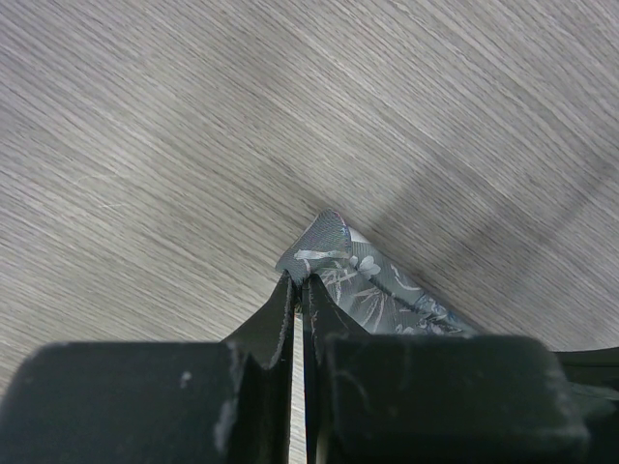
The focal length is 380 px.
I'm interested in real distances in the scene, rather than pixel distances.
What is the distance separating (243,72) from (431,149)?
0.312 feet

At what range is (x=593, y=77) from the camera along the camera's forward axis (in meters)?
0.18

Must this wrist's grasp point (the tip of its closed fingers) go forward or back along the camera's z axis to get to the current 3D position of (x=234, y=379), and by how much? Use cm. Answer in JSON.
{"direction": "back", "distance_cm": 11.6}

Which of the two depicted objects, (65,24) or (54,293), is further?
(54,293)

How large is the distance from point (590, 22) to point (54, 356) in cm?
24.0

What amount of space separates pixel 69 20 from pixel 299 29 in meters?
0.09

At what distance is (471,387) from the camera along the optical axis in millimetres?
32

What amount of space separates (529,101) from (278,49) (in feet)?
0.41

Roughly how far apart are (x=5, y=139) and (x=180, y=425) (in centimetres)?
18.6

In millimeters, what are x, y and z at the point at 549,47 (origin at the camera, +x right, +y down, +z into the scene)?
(114, -89, 179)

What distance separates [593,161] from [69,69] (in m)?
0.25

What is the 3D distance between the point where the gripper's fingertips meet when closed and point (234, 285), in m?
0.05

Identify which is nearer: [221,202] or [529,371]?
[529,371]

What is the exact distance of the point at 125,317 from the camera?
7.28 inches

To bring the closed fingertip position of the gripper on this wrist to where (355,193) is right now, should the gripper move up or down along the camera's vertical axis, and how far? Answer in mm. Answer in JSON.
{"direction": "up", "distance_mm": 38}

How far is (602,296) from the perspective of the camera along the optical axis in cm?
21.6

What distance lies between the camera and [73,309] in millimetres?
181

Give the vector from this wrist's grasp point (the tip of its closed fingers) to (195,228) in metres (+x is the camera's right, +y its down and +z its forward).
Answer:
(-0.051, -0.021, 0.030)

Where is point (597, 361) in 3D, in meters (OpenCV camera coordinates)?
(0.098, 0.043, 0.128)

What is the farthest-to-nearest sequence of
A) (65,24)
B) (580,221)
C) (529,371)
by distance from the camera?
(580,221)
(65,24)
(529,371)

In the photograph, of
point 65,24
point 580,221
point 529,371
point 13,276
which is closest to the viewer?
point 529,371

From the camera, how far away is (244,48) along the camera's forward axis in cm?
16.4

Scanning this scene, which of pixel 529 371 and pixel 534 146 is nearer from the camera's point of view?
pixel 529 371

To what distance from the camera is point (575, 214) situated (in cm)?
20.1

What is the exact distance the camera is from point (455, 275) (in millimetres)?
201

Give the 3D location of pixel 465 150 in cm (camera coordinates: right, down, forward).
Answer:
(7.6, -4.1, 18.6)

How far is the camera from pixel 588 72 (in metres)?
0.18
